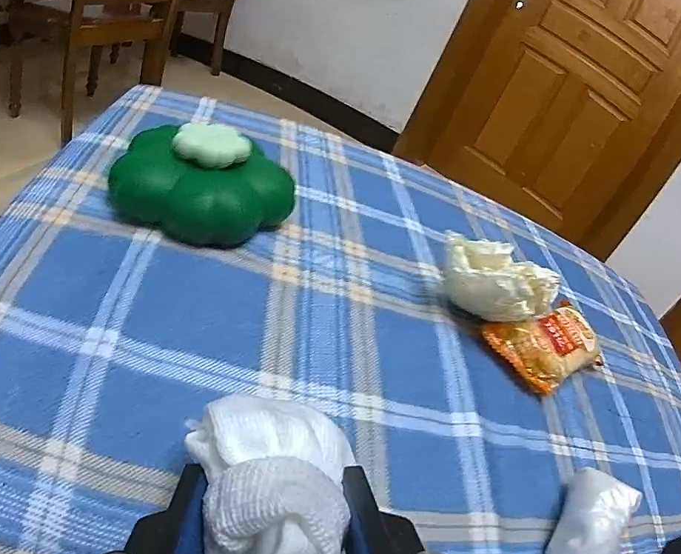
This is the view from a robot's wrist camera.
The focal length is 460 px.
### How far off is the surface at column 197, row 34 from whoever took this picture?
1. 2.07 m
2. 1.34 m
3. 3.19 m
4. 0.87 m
1

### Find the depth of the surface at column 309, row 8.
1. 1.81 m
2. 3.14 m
1

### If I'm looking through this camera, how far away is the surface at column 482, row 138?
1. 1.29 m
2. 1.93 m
2

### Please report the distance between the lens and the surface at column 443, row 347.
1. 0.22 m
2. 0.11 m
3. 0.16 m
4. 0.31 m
1

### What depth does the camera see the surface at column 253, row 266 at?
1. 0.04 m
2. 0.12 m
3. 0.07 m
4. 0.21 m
4

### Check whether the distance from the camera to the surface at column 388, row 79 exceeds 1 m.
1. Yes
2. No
1

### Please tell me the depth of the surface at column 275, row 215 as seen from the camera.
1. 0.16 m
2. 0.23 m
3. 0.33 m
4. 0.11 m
2

